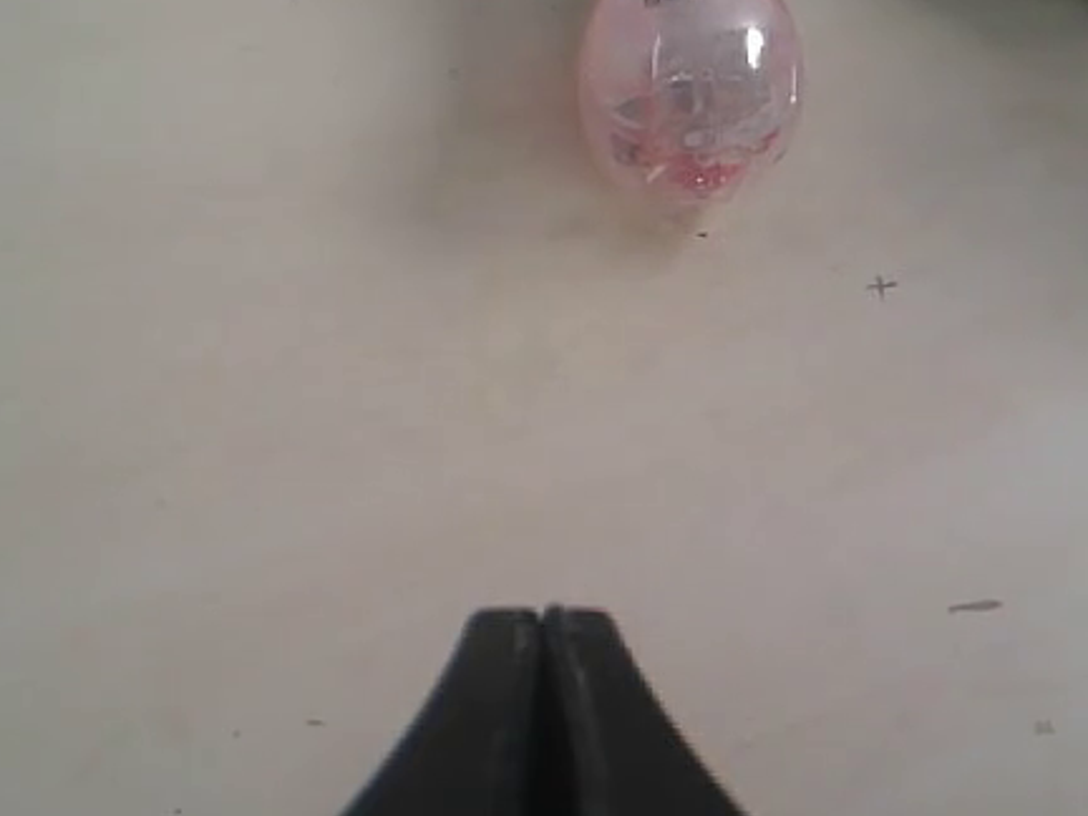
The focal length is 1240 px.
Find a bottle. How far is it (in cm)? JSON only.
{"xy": [691, 49], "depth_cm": 34.4}
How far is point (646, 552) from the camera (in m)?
0.313
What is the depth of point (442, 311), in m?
0.355
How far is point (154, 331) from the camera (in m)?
0.343
